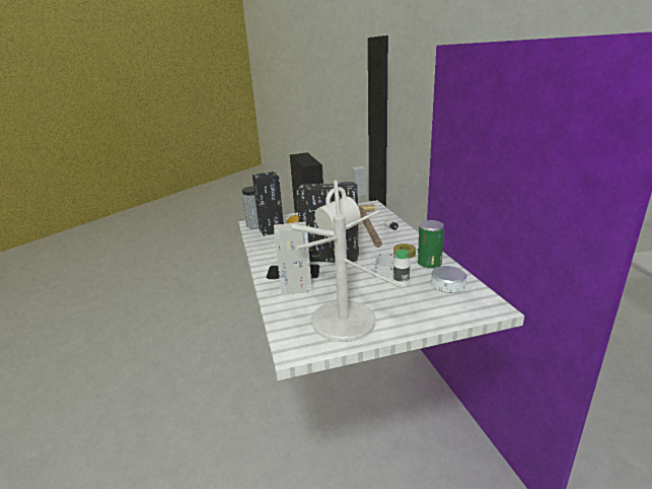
Does the can near (x=430, y=243) lie farther from the camera than the mug near (x=330, y=211)? -> yes
Checking: how far is the bottle near (x=402, y=268) from my camera right now? -> 105.8 cm
Estimate the distance between the camera and the surface at (x=299, y=255). -> 102.5 cm
Determine whether the surface at (x=242, y=282) or the surface at (x=339, y=266) is closer to the camera. -> the surface at (x=339, y=266)
Order the surface at (x=275, y=217) and the surface at (x=248, y=291) by distance to the camera: which is closest? -> the surface at (x=275, y=217)
Tell me the distance from the viewpoint to the surface at (x=587, y=70). -> 95.6 cm
